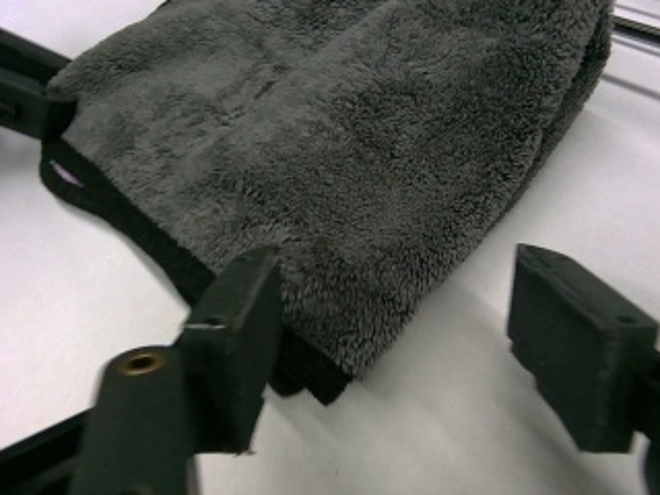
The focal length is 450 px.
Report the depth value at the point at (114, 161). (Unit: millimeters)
176 millimeters
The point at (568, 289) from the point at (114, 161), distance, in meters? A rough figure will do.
0.16 meters
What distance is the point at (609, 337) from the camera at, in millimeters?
64 millimeters
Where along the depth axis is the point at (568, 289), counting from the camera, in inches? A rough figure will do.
3 inches
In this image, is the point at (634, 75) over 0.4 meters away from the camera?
nope
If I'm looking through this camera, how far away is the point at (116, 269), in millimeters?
170 millimeters
